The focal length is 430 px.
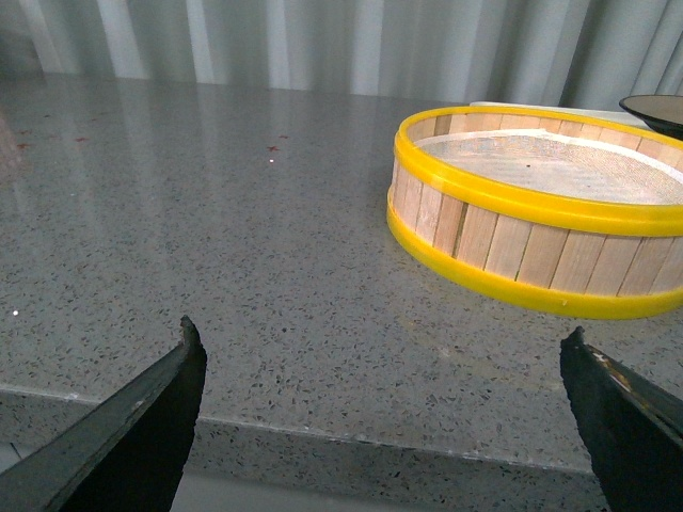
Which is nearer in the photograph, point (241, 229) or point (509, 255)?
point (509, 255)

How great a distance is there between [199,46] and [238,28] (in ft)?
0.247

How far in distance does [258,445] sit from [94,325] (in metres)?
0.107

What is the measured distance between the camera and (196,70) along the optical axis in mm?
764

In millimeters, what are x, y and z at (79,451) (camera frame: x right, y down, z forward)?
(-39, 29, 63)

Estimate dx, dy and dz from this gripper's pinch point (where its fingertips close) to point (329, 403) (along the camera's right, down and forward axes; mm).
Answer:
(-14, 38, 76)

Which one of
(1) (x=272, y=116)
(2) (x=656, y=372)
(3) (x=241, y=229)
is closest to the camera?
(2) (x=656, y=372)

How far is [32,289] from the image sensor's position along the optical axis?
23.5cm

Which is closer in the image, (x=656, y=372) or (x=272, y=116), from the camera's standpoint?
(x=656, y=372)

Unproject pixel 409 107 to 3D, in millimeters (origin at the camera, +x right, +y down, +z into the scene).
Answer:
(114, -262, 716)

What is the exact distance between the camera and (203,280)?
0.250 meters

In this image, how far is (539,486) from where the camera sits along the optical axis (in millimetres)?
162

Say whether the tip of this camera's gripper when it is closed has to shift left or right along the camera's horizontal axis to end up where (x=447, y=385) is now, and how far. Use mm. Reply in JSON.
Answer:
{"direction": "right", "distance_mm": 38}

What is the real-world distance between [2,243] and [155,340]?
0.159m

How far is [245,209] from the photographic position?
33.5 centimetres

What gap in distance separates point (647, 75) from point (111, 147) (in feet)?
2.619

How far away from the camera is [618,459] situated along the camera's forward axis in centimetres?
8.1

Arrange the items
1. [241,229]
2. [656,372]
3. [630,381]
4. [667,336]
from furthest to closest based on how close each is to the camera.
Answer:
[241,229] → [667,336] → [656,372] → [630,381]

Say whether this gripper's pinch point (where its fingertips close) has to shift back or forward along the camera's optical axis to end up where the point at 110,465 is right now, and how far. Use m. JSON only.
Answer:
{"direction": "back", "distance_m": 0.037}

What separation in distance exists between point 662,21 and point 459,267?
679mm

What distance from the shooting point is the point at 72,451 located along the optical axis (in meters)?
0.063

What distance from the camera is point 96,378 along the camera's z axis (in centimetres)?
18.4

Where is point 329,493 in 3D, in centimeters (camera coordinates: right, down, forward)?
(-0.5, 9.9, 18.1)

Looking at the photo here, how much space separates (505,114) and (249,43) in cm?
53.7

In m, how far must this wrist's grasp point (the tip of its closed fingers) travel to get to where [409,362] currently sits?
0.104

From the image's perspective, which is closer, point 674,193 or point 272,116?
point 674,193

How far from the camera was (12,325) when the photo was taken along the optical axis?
210 mm
